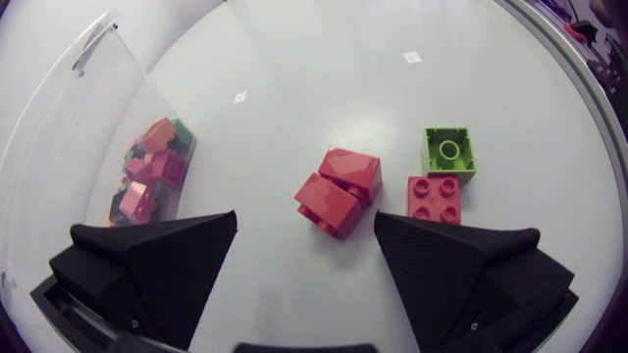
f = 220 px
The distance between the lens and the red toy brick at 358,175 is 0.120 m.
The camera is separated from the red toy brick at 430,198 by 0.109 m.
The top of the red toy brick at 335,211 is 0.032 m above the table.
